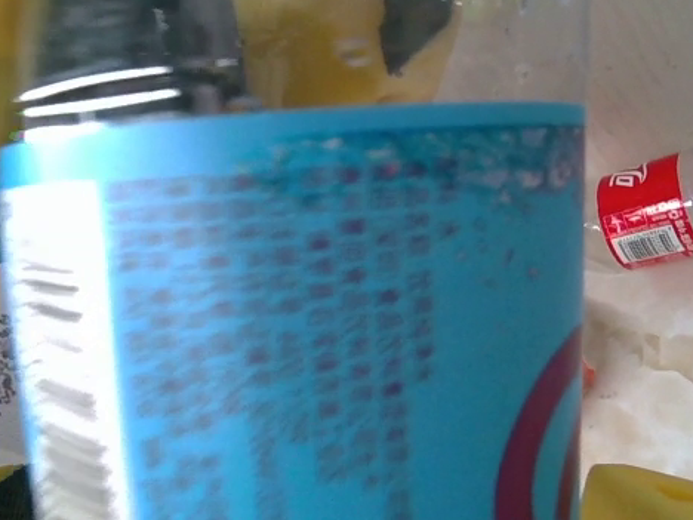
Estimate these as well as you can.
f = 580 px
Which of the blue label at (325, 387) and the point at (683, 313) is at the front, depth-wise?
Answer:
The blue label at (325, 387).
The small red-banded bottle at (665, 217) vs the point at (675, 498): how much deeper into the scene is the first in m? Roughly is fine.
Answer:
Roughly 0.25 meters.
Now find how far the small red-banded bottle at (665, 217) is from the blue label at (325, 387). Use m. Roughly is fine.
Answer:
Roughly 0.33 meters.
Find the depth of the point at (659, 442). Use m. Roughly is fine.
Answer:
Roughly 0.32 meters.
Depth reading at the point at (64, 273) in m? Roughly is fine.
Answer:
Roughly 0.05 meters.
